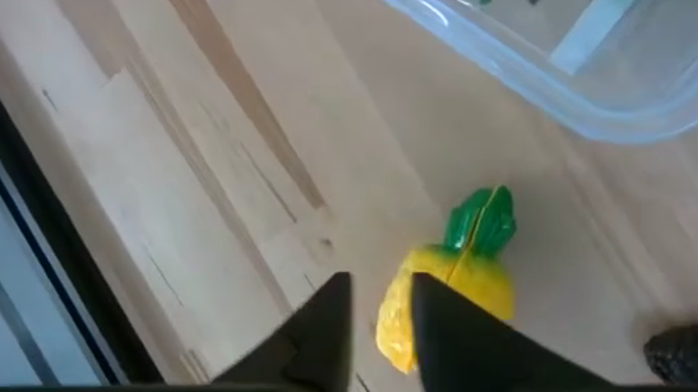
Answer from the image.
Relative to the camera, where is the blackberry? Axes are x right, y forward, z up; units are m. (0.129, 0.171, -0.051)
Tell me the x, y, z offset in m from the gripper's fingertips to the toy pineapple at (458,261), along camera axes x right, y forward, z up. (0.031, 0.060, 0.003)
